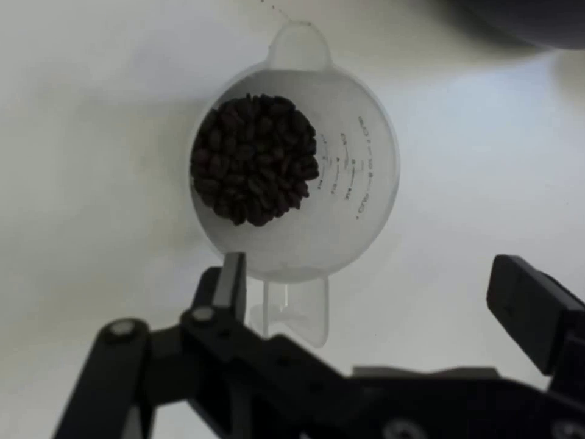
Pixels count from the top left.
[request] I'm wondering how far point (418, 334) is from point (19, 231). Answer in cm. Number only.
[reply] 24.0
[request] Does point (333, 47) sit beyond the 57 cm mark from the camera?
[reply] no
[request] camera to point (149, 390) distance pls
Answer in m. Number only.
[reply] 0.103
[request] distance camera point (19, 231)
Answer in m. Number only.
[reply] 0.218
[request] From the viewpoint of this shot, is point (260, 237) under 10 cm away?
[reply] no
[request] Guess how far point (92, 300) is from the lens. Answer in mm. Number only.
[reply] 232
